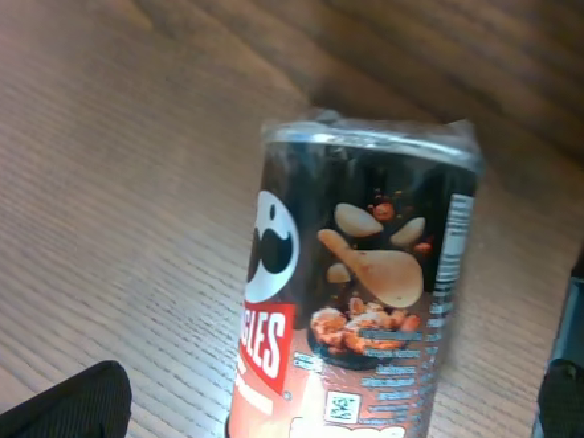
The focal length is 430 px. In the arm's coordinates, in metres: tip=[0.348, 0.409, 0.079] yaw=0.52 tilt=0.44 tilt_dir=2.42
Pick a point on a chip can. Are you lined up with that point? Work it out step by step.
Chip can: pixel (352, 305)
Spot straight below the gripper: (338, 368)
Offset right in the image ≈ 0.004 m
Offset up in the image ≈ 0.017 m
Image right, in the arm's axes = (cos(yaw), sin(yaw)) = (cos(0.52), sin(0.52)) = (0.868, 0.497)
Image up, in the arm's axes = (-sin(yaw), cos(yaw)) = (-0.497, 0.868)
Move = offset right · image right + offset up · image up = 0.004 · (0.868, 0.497) + 0.017 · (-0.497, 0.868) = (-0.005, 0.017) m
Target = tip + move = (0.348, 0.409) + (-0.005, 0.017) = (0.343, 0.426) m
Length of the move = √((-0.005)² + 0.017²) = 0.018 m
Lined up (within 0.02 m)? 0.018 < 0.02, so yes
